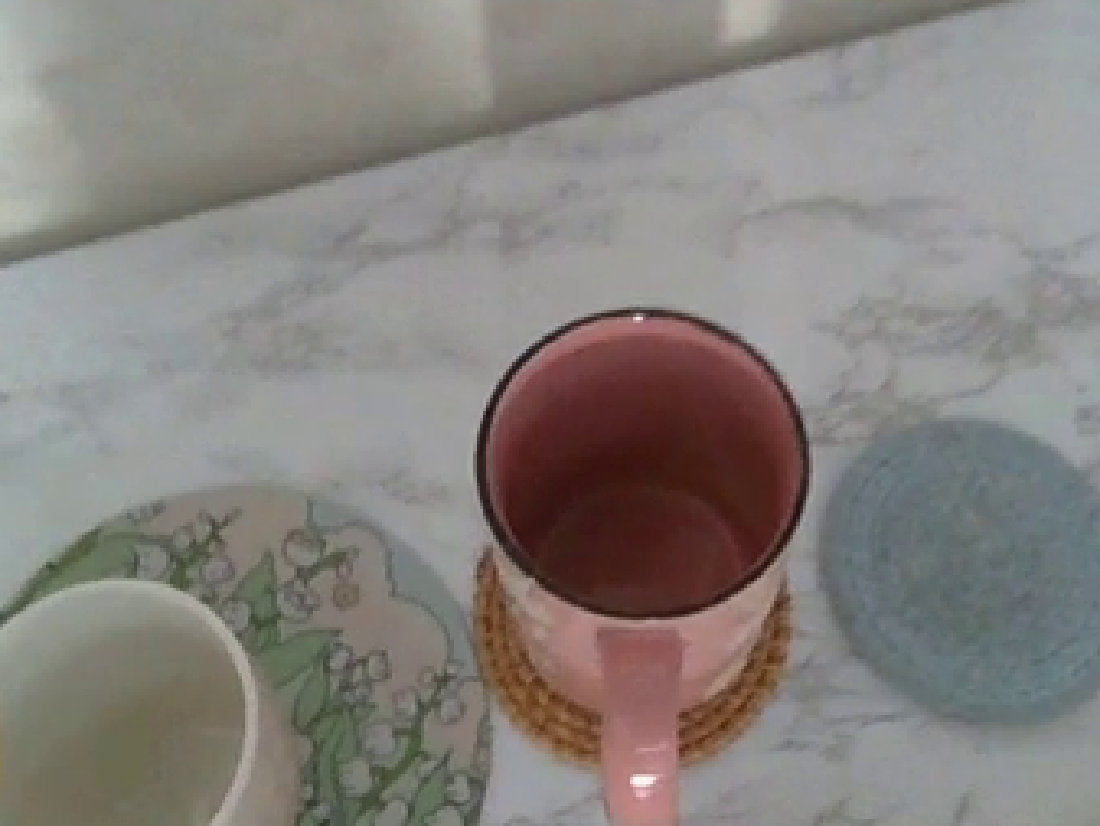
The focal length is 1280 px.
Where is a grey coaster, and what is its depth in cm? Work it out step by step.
Position in the image: (977, 563)
Endpoints: (937, 716), (1010, 424)
Span in pixels = √((1010 − 937)² + (716 − 424)²) = 301 px
True span ≈ 10.9 cm
Depth = focal length × true span / span in pixels = 1280 × 10.9 / 301 = 46.4 cm
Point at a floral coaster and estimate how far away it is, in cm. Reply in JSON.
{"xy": [373, 628], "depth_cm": 43.4}
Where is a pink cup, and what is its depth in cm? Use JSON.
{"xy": [641, 494], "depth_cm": 44.1}
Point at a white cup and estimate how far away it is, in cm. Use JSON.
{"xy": [112, 759], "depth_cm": 41.0}
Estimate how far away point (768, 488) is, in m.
0.36
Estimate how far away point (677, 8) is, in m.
0.54
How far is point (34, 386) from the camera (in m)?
0.48
